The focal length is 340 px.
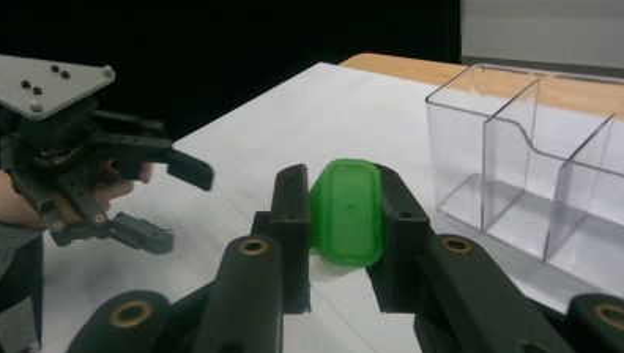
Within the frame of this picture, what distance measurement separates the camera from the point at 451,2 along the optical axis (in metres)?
1.74

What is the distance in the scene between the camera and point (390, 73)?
56.8cm

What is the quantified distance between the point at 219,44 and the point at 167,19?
15.9 centimetres

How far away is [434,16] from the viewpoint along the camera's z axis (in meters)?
1.33

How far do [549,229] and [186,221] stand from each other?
1.046ft

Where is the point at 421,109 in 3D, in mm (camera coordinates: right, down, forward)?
(131, -80, 411)

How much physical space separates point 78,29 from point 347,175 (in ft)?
3.13

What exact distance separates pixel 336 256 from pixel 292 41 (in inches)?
46.64

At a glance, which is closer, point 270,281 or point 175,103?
point 270,281

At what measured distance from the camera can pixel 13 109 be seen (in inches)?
7.75

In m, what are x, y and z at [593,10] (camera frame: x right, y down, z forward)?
(1.113, -0.659, 1.371)

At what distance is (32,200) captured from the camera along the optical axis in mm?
214

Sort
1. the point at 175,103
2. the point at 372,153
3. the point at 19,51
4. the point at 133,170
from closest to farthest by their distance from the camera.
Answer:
1. the point at 133,170
2. the point at 372,153
3. the point at 19,51
4. the point at 175,103

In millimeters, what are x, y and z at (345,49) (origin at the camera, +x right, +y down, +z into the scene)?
(131, -493, 1328)

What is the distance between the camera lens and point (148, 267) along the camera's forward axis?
32.4cm

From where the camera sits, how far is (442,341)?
0.07 meters

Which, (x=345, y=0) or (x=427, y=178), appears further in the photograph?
(x=345, y=0)

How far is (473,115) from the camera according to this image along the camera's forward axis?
0.20 m

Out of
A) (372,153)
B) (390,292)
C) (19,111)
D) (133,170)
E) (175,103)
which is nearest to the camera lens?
(390,292)

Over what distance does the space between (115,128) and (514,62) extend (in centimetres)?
195.5

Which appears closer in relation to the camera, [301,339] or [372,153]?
[301,339]

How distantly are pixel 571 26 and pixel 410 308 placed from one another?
1865 millimetres

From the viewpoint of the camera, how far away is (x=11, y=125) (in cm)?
21.1
